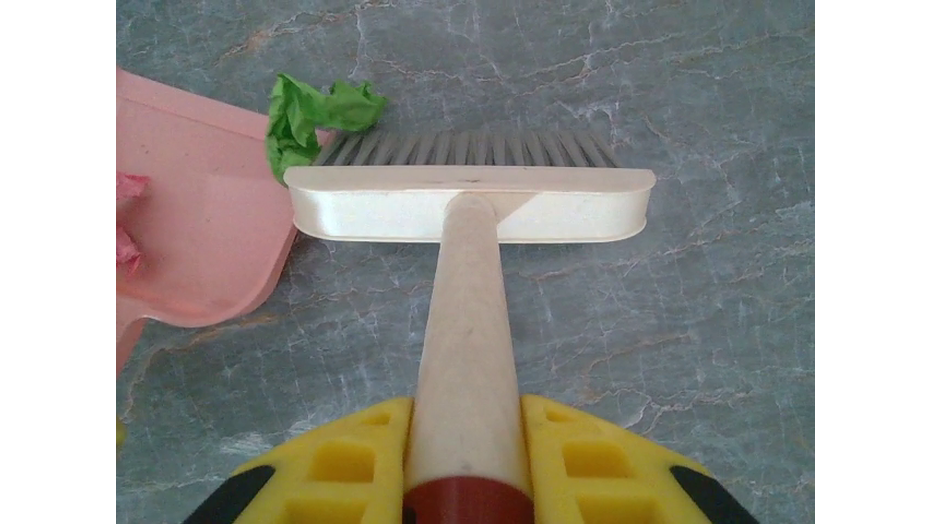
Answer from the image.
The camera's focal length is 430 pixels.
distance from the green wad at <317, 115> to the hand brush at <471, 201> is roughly 10cm
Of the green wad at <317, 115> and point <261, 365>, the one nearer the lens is the green wad at <317, 115>.
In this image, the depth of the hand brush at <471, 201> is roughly 16cm.
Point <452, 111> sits 25cm from the camera.
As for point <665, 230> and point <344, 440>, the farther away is point <665, 230>.
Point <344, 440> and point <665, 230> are 22cm apart.
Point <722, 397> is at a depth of 24cm.
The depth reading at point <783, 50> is 24cm.
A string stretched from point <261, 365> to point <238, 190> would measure 10cm.
